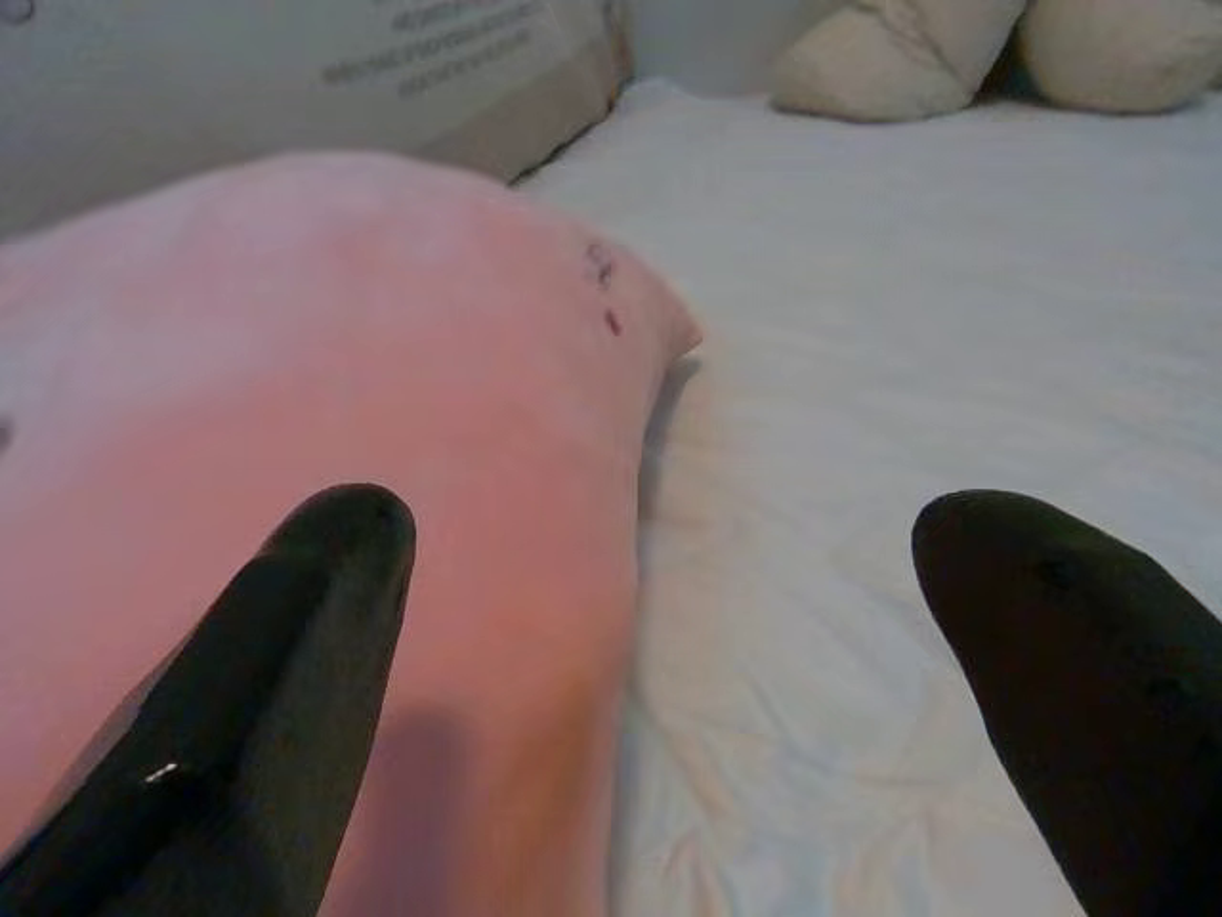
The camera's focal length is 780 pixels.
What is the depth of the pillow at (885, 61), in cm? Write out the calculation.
Real size ≈ 23.9 cm
Endpoints: (779, 61), (993, 61)
Size in the image = 993 − 779 = 214 px
Depth = focal length × real size / size in the image = 780 × 23.9 / 214 = 87.1 cm
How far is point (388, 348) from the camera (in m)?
0.213
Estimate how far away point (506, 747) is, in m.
0.152
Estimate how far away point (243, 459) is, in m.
0.175
